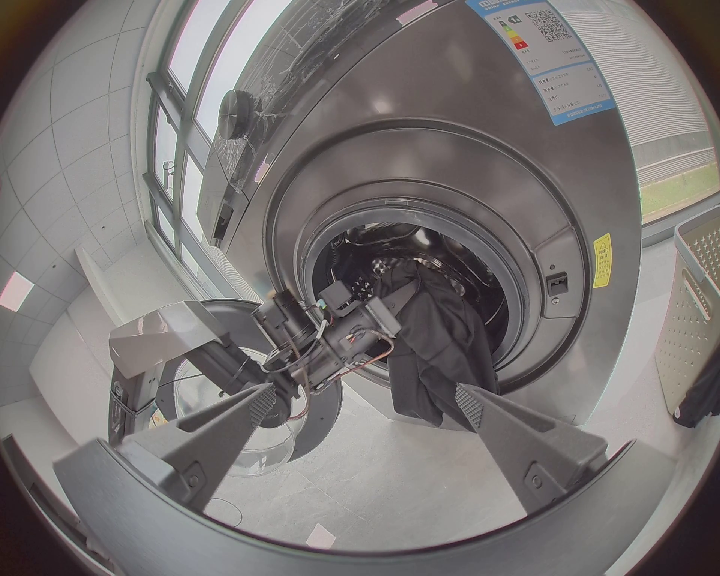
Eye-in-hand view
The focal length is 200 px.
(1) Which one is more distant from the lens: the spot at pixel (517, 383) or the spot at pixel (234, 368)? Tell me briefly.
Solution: The spot at pixel (517, 383) is more distant.
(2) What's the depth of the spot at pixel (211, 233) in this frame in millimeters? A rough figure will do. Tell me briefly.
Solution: Roughly 317 millimetres from the viewpoint.
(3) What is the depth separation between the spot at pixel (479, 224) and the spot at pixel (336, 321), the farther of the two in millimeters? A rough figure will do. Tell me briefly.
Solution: 92 millimetres.
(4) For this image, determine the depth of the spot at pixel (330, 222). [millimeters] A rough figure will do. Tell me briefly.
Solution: I'd estimate 211 millimetres.
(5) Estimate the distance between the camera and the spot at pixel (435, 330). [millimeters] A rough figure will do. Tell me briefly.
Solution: Maybe 248 millimetres.
